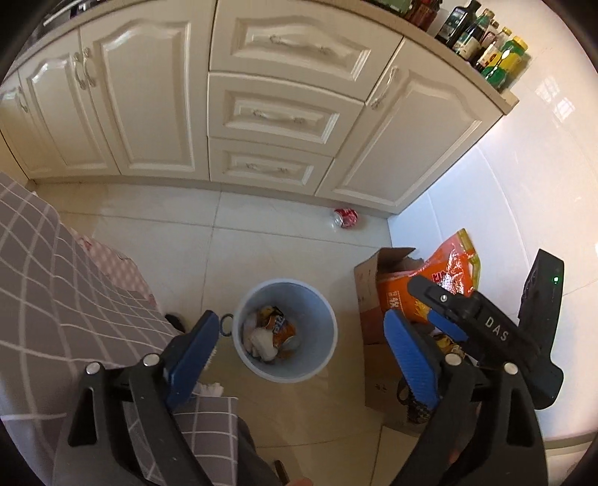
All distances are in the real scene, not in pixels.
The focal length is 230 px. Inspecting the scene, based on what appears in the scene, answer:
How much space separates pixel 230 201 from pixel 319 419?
0.890 meters

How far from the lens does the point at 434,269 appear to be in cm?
62.7

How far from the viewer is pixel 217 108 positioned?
0.504m

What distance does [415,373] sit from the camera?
2.98 inches

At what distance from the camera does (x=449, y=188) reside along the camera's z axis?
0.683 metres

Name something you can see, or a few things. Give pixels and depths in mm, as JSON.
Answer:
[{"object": "pale blue bin", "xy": [329, 336], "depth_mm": 533}, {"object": "tiled floor", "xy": [157, 243], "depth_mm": 733}, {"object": "crushed red can", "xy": [345, 218], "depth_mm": 949}]

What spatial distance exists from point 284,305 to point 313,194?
0.446 meters

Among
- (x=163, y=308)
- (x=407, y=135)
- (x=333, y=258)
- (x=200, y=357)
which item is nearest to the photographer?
(x=200, y=357)

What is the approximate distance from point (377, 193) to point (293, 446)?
1.004 metres

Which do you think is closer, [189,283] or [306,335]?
[306,335]

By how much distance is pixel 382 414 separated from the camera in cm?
70.3

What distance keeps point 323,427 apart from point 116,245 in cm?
101.8

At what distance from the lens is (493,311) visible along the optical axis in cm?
10.4

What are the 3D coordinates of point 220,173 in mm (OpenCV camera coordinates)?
(-288, -275, 762)

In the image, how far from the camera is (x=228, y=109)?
20.21 inches

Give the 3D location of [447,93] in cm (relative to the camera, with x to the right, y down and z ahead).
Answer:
(38.9, -41.3, 40.9)

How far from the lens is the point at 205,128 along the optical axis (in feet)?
1.854

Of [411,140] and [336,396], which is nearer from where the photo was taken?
[411,140]
